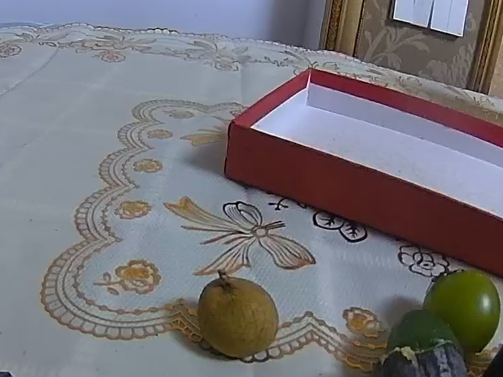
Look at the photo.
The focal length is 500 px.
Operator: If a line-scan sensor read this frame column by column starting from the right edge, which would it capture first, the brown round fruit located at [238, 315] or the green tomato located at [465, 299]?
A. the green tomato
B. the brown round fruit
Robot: A.
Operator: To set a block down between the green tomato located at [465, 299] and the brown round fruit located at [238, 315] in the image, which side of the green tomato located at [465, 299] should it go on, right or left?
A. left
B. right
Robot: A.
